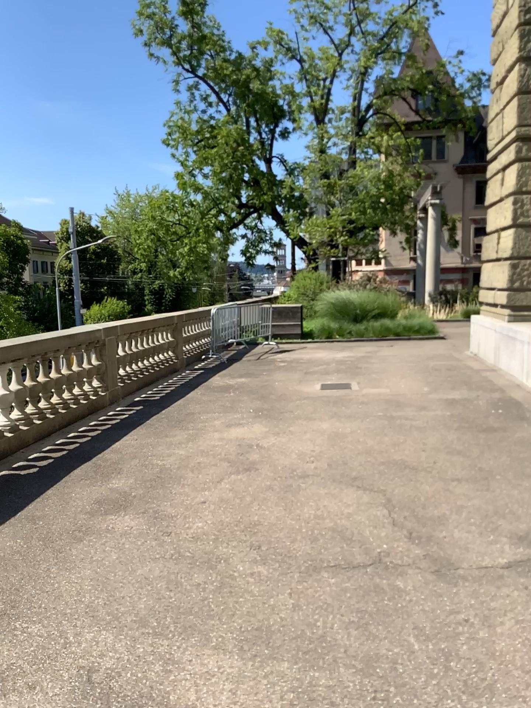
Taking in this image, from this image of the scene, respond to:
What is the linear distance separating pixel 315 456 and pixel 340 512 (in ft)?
3.69

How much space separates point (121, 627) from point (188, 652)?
1.32 feet

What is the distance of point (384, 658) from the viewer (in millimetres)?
2359

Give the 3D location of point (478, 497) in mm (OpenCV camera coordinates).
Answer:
(1466, 1038, 4023)

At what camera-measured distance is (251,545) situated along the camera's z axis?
3.46 metres

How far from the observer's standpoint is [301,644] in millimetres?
2480

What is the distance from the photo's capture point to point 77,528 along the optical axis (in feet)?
12.7

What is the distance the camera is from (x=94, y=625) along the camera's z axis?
2.73m

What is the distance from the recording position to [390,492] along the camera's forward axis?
4172 mm

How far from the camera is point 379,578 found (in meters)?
3.02

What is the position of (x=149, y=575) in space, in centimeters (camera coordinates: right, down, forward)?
(-62, 124, 317)

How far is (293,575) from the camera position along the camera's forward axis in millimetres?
3086

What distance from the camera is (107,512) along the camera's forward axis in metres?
4.13

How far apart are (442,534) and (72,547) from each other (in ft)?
7.33

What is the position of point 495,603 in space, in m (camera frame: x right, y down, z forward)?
(1.07, 1.19, 2.72)
